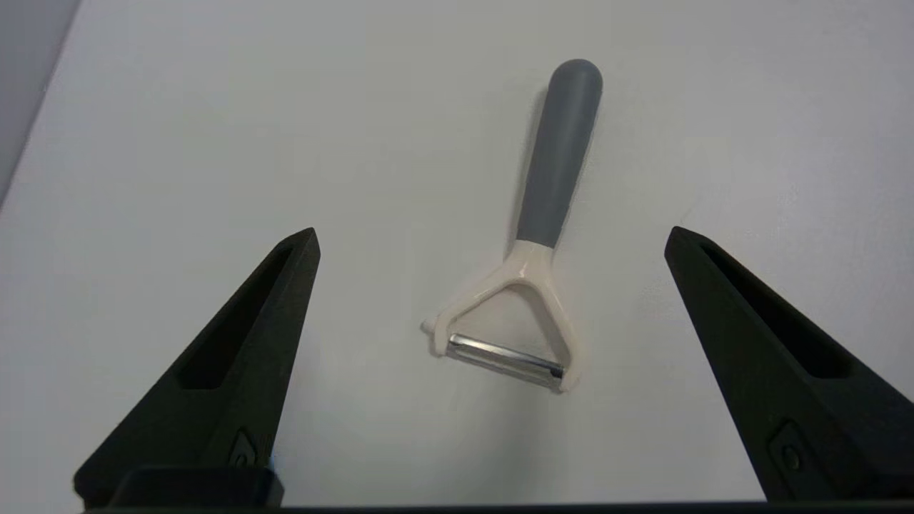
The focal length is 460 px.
The grey handle seen at <575, 83> is at a depth of 201 mm.
The real width of the grey handle seen at <575, 83> is roughly 22 mm.
Tip to tip, the grey handle seen at <575, 83> measures about 83 mm.
